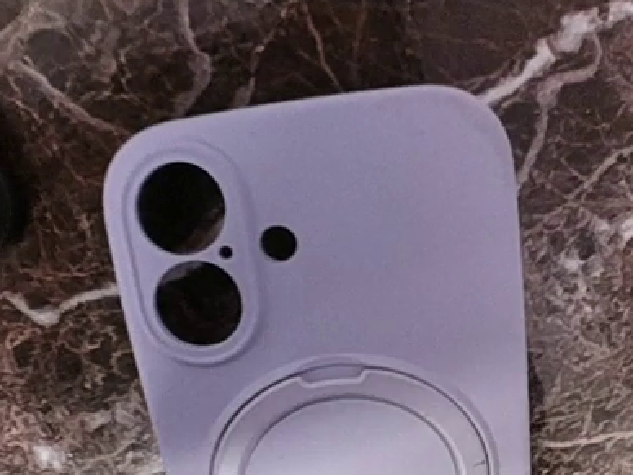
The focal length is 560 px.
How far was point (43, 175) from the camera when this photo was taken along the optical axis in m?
0.112

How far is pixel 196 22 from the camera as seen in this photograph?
10.7cm

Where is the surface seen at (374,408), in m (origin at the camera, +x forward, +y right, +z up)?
(0.102, 0.011, -0.032)

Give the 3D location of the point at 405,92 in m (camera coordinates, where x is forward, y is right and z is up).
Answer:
(0.095, 0.015, 0.026)

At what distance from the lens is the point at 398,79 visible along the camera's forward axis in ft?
0.349

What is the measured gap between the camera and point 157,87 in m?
0.109

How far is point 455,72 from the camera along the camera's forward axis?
0.346 feet

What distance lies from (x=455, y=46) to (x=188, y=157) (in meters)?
0.056

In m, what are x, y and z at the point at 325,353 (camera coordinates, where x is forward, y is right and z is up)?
(0.101, 0.002, -0.021)

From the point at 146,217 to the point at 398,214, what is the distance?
1.79 inches

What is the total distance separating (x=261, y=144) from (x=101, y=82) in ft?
0.135

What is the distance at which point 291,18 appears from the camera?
10.6 cm

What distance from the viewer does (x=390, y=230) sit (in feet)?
0.322

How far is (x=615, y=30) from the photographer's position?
0.337 feet

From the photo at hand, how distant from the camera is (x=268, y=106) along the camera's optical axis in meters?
0.096

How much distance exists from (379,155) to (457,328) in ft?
0.114

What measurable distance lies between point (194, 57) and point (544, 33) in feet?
0.235

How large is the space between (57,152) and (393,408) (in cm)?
8.7
